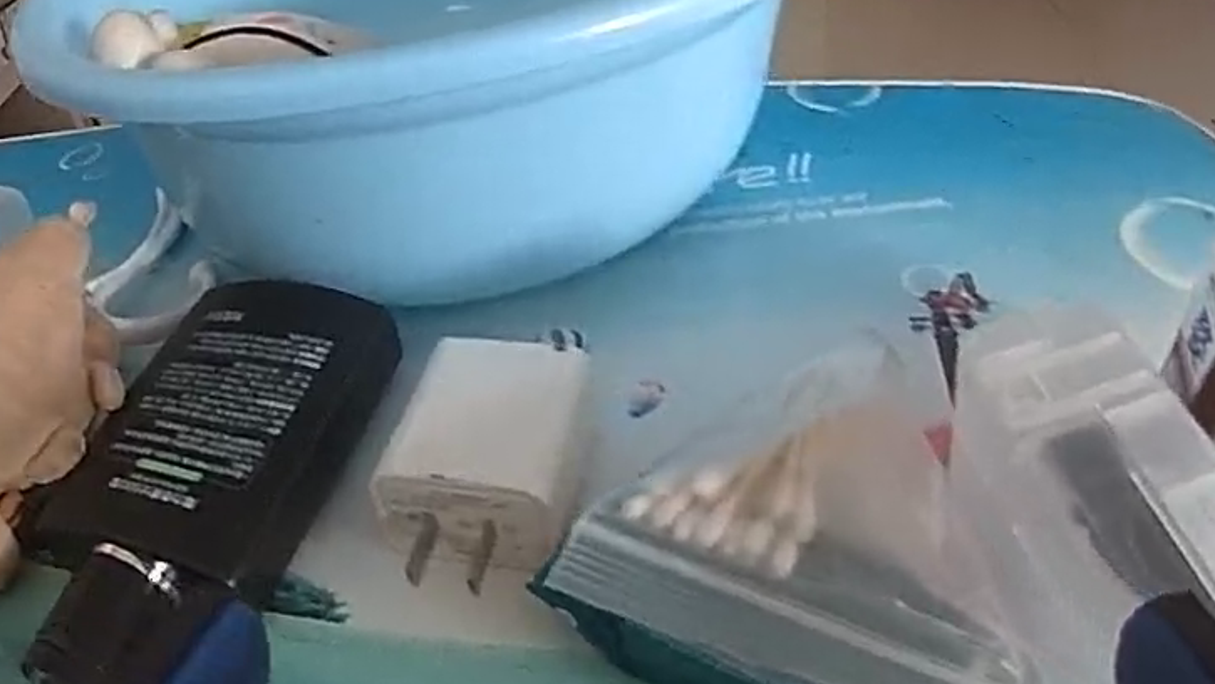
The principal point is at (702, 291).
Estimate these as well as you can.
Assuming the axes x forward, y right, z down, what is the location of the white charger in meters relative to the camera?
(0.201, -0.040, 0.029)

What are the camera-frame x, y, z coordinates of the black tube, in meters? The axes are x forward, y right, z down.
(0.206, -0.098, 0.031)

